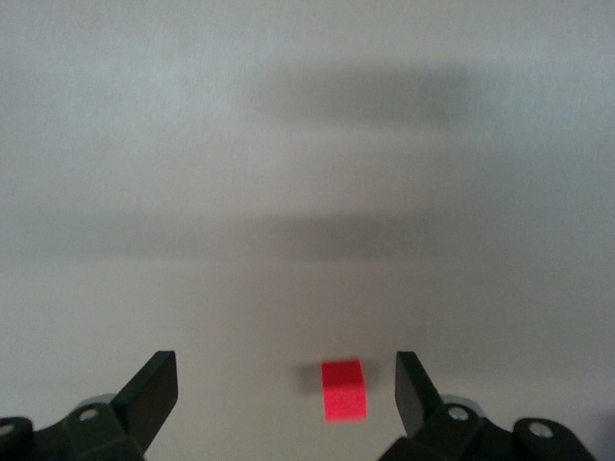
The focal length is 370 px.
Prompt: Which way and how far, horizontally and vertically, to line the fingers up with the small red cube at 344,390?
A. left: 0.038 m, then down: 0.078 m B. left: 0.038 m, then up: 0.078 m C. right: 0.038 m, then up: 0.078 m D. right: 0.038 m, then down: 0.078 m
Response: D. right: 0.038 m, then down: 0.078 m

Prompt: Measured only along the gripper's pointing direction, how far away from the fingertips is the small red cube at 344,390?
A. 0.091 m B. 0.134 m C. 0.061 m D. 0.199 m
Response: B. 0.134 m

